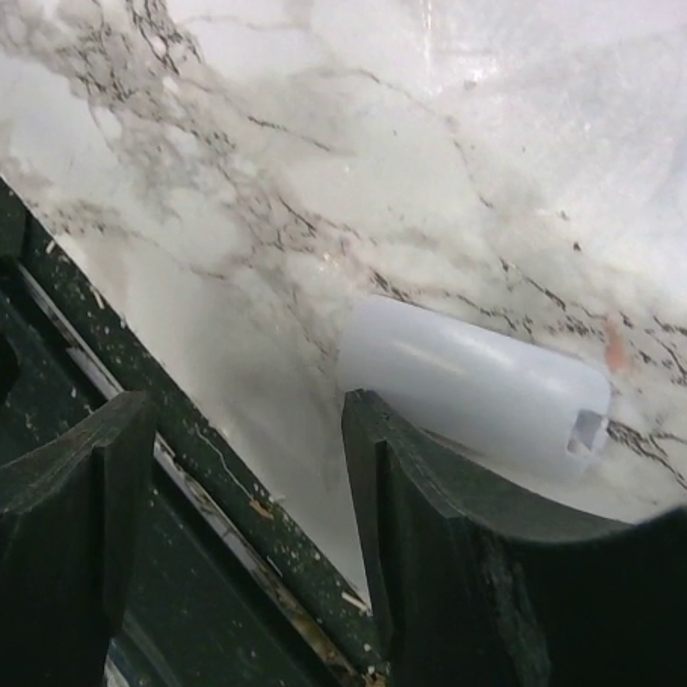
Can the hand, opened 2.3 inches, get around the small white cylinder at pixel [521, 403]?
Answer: Yes
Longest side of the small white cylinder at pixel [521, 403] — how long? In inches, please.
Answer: About 2.5 inches
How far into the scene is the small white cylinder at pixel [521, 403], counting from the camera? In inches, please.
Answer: About 5.1 inches
